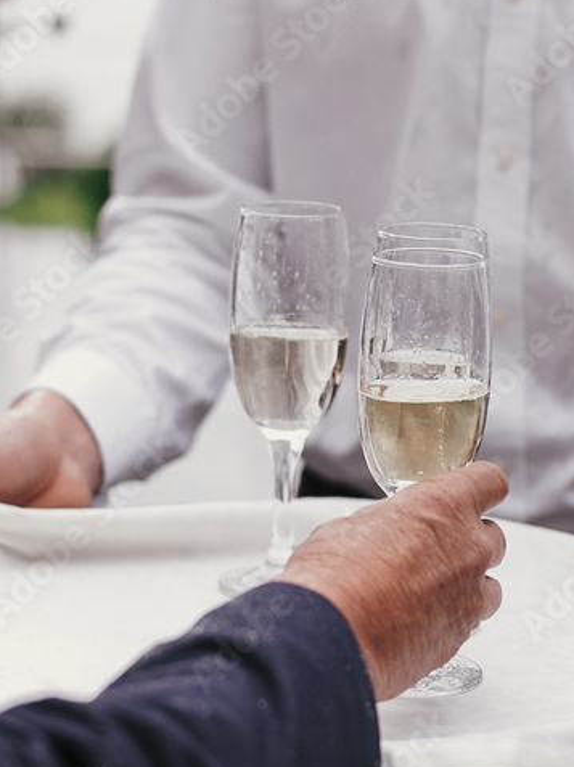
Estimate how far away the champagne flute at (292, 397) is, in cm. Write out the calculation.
Edges: (287, 200), (272, 578)
Real size ≈ 28.7 cm
Size in pixels = √((287 − 272)² + (578 − 200)²) = 378 px
Focal length ≈ 1500 px
Distance from the camera = focal length × real size / size in pixels = 1500 × 28.7 / 378 = 113.9 cm
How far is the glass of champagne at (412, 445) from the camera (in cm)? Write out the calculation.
Edges: (423, 246), (423, 698)
Real size ≈ 31.4 cm
Size in pixels = 698 − 246 = 452 px
Distance from the camera = focal length × real size / size in pixels = 1500 × 31.4 / 452 = 104.2 cm
